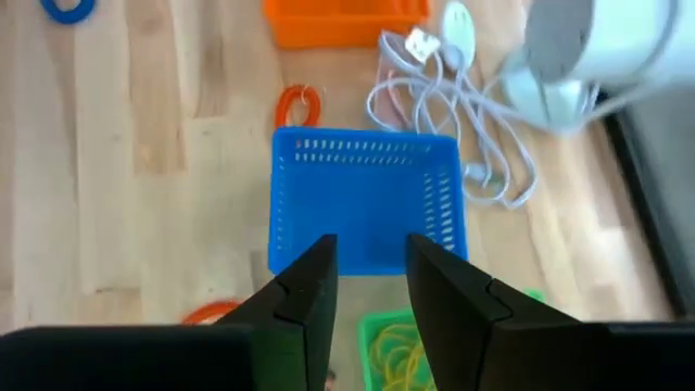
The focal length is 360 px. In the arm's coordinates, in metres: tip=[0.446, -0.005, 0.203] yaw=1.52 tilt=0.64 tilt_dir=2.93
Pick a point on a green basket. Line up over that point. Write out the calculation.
Green basket: pixel (377, 320)
Where the gripper would land: (328, 281)
Gap right in the image ≈ 0.033 m
Gap up in the image ≈ -0.030 m
Image right, in the arm's axes = (cos(yaw), sin(yaw)) = (cos(1.52), sin(1.52)) = (0.051, 0.999)
Image up, in the arm's axes = (-sin(yaw), cos(yaw)) = (-0.999, 0.051)
Move = gap right · image right + gap up · image up = 0.033 · (0.051, 0.999) + (-0.030) · (-0.999, 0.051) = (0.032, 0.031) m
Goal = tip + move = (0.446, -0.005) + (0.032, 0.031) = (0.478, 0.026) m
Length of the move = √(0.032² + 0.031²) = 0.045 m
Already lined up (within 0.02 m)? 0.045 ≥ 0.02, so no
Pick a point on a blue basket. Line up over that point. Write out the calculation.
Blue basket: pixel (365, 185)
Where the gripper would land: (328, 281)
Gap right in the image ≈ 0.033 m
Gap up in the image ≈ 0.088 m
Image right, in the arm's axes = (cos(yaw), sin(yaw)) = (cos(1.52), sin(1.52)) = (0.051, 0.999)
Image up, in the arm's axes = (-sin(yaw), cos(yaw)) = (-0.999, 0.051)
Move = gap right · image right + gap up · image up = 0.033 · (0.051, 0.999) + 0.088 · (-0.999, 0.051) = (-0.086, 0.037) m
Goal = tip + move = (0.446, -0.005) + (-0.086, 0.037) = (0.360, 0.032) m
Length of the move = √((-0.086)² + 0.037²) = 0.094 m
Already lined up (within 0.02 m)? 0.094 ≥ 0.02, so no
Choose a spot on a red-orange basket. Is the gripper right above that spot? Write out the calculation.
Red-orange basket: pixel (312, 23)
Where the gripper would land: (328, 281)
Gap right in the image ≈ -0.022 m
Gap up in the image ≈ 0.221 m
Image right, in the arm's axes = (cos(yaw), sin(yaw)) = (cos(1.52), sin(1.52)) = (0.051, 0.999)
Image up, in the arm's axes = (-sin(yaw), cos(yaw)) = (-0.999, 0.051)
Move = gap right · image right + gap up · image up = -0.022 · (0.051, 0.999) + 0.221 · (-0.999, 0.051) = (-0.222, -0.011) m
Goal = tip + move = (0.446, -0.005) + (-0.222, -0.011) = (0.224, -0.016) m
Length of the move = √((-0.222)² + (-0.011)²) = 0.222 m
Lined up (within 0.02 m)? 0.222 ≥ 0.02, so no
